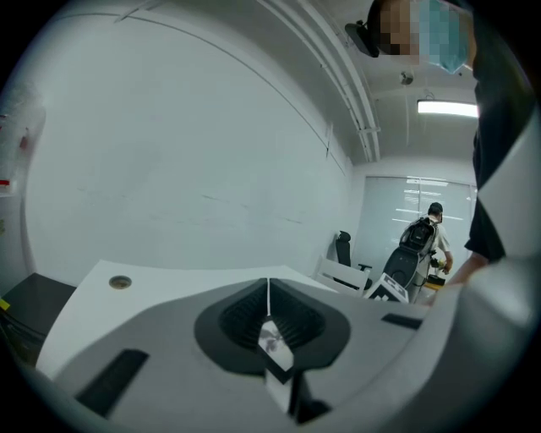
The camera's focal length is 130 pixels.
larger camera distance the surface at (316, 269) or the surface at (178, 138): the surface at (316, 269)
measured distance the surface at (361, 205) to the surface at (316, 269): 209.4 centimetres
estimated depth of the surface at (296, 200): 119.8 centimetres
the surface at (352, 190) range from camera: 239.8 centimetres
